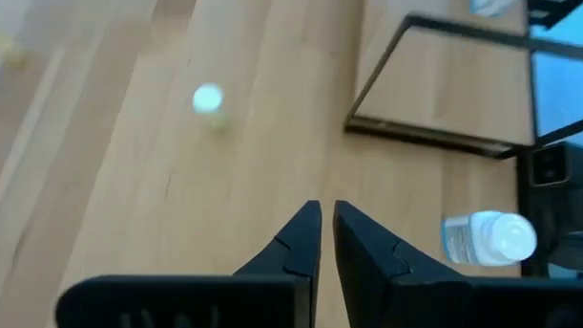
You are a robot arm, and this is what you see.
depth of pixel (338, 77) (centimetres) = 38.2
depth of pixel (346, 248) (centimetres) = 8.3
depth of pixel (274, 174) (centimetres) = 34.2
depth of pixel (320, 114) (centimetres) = 36.7
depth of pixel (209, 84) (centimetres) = 36.5
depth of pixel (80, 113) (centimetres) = 34.2
